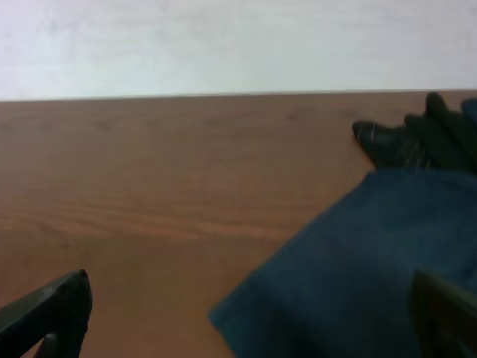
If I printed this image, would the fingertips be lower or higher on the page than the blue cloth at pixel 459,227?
lower
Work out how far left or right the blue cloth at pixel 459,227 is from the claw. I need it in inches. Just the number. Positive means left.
-7.9
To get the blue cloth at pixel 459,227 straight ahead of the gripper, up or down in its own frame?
down
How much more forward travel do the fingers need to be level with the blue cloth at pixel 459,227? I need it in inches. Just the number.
7.3
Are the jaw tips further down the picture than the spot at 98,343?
no
